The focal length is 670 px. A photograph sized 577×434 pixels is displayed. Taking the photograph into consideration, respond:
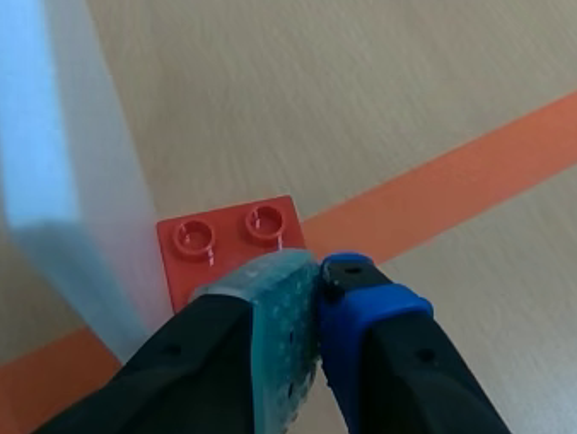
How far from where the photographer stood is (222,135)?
0.648 feet

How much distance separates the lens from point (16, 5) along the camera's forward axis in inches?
2.86

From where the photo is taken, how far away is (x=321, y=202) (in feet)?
0.612

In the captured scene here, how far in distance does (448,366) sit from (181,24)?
0.525ft

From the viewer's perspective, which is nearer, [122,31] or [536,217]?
[536,217]

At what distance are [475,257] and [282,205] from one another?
0.178ft

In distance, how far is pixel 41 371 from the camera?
0.560ft

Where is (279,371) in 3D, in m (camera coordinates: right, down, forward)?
(-0.001, 0.026, 0.113)

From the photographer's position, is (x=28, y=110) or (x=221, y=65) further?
(x=221, y=65)

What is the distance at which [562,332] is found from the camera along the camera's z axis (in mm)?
166

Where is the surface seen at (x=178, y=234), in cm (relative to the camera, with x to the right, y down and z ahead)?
(-2.5, 0.4, 16.1)

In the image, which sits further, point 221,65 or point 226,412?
point 221,65

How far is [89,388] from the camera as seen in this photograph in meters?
0.168

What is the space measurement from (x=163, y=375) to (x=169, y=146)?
120 mm

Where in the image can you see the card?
(50, 113)

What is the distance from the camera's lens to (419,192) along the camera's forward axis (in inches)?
7.33

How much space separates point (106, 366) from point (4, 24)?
0.377 feet

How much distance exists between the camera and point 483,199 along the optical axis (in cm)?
18.4
